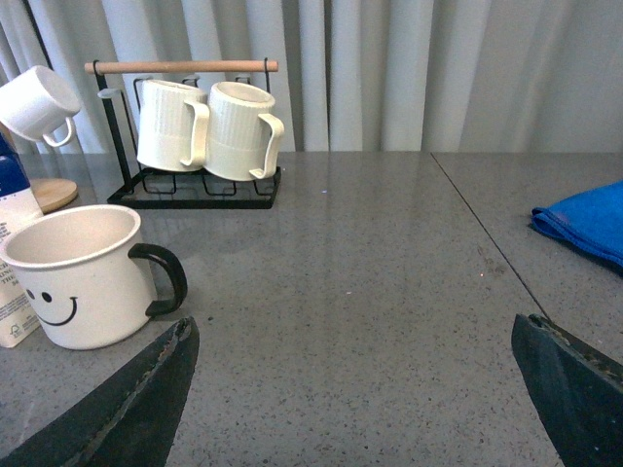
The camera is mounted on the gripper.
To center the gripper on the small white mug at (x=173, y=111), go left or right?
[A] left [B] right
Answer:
[A]
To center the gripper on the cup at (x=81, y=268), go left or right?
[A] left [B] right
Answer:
[A]
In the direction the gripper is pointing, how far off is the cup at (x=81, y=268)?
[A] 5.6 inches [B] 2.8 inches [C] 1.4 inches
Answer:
[A]
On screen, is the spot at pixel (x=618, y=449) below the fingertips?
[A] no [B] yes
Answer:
[B]
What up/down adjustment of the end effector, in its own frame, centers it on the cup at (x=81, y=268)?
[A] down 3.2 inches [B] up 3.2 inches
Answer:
[A]
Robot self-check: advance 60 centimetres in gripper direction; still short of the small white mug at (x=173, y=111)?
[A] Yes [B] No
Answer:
[B]
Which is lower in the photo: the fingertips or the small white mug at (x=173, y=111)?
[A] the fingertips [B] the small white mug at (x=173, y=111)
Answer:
[A]
